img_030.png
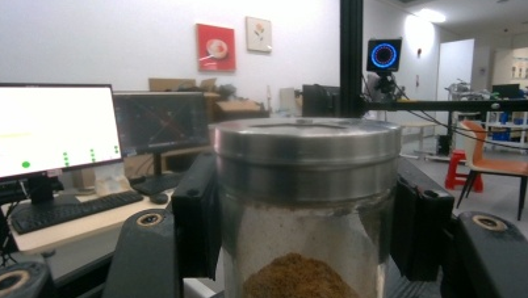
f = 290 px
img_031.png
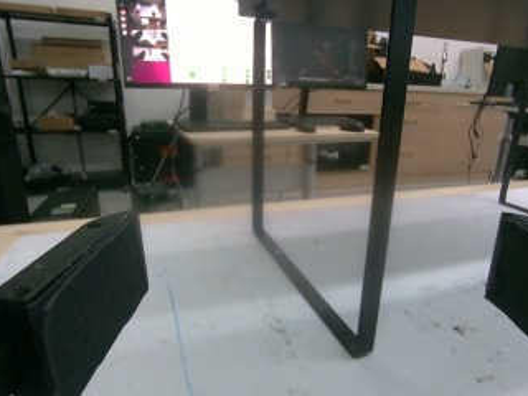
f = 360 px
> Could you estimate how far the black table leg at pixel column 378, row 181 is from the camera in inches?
Roughly 6.5 in
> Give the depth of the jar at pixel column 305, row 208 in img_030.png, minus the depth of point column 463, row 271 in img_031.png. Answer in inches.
-9.2 in
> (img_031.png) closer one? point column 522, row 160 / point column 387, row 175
Point column 387, row 175
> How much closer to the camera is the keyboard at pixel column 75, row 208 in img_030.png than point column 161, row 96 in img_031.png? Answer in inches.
68.9 in
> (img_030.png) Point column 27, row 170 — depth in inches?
Roughly 42.9 in
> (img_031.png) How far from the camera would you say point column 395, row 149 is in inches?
Roughly 6.4 in
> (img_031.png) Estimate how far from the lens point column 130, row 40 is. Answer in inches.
Roughly 52.7 in
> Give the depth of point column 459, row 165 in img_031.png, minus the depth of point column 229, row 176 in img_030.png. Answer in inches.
115.0 in
